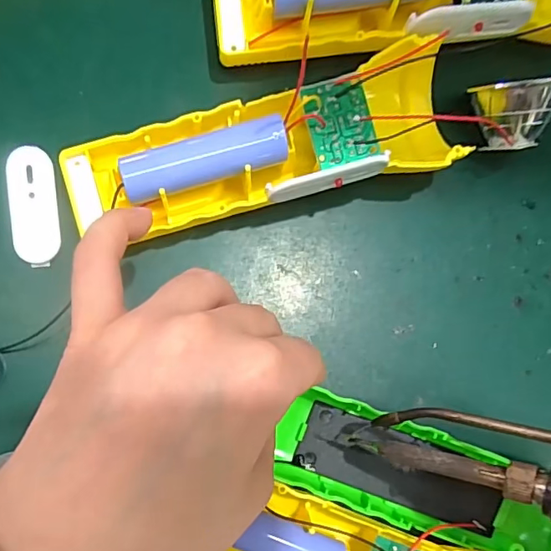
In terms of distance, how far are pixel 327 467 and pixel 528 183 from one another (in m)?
0.16

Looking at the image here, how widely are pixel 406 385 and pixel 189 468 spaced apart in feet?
0.47

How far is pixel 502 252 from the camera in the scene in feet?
0.83

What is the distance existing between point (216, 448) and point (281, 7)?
194 mm

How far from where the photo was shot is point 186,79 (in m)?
0.24

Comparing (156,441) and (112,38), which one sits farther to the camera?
(112,38)

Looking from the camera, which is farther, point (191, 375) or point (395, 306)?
point (395, 306)

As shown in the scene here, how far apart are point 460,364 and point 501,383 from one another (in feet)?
0.07

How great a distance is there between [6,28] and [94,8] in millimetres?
39

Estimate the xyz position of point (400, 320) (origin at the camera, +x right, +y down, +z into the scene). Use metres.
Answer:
(0.056, 0.024, 0.238)

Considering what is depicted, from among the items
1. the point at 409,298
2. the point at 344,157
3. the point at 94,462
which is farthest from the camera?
the point at 409,298

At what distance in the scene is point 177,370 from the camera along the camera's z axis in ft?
0.40

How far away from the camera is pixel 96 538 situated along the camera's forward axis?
10.2cm

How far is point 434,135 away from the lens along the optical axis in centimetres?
25.2

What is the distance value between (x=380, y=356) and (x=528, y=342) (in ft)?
0.23

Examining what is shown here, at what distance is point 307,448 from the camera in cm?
20.9

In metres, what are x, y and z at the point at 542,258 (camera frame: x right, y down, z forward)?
(0.121, -0.002, 0.255)

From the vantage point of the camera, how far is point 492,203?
0.847 ft

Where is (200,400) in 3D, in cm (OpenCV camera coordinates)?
(-1.9, 3.3, 12.0)

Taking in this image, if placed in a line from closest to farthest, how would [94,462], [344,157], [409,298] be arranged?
[94,462] → [344,157] → [409,298]

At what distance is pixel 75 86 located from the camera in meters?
0.23

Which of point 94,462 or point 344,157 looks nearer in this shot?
point 94,462

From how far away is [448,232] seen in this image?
0.25 metres
